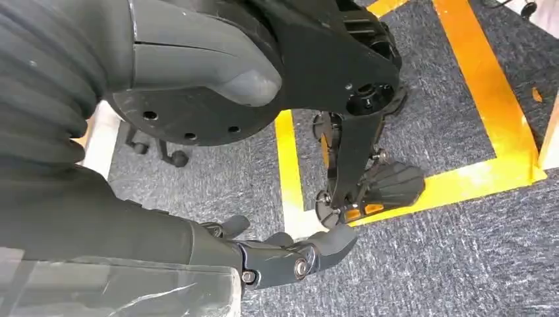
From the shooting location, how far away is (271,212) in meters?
0.843

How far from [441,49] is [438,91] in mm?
116

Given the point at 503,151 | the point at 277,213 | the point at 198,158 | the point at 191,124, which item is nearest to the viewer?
the point at 191,124

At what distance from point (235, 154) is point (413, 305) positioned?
0.686m

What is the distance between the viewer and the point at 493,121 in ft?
1.934

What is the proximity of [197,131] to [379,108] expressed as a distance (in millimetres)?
213

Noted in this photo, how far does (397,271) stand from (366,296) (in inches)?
3.52

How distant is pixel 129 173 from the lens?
1389 mm

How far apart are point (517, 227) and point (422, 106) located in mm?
317

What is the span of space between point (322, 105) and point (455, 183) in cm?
45.0

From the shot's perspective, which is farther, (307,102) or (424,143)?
(424,143)

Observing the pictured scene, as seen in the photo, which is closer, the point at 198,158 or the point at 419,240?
the point at 419,240

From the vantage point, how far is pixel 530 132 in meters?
0.549

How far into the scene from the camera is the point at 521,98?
0.574 m

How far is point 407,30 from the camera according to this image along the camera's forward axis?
0.773 metres

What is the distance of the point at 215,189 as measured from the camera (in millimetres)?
1011

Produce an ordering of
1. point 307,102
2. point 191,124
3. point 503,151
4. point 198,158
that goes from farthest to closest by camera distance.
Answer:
point 198,158, point 503,151, point 307,102, point 191,124

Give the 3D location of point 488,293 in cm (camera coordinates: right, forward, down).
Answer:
(37.8, 51.1, 24.1)

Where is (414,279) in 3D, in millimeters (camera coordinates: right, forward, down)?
(278, 583, 244)

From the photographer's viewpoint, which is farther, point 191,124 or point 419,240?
point 419,240

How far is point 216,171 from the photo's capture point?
1.035 metres

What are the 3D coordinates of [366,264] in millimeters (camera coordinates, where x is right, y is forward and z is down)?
(198, 646, 236)

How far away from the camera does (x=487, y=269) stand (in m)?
0.522
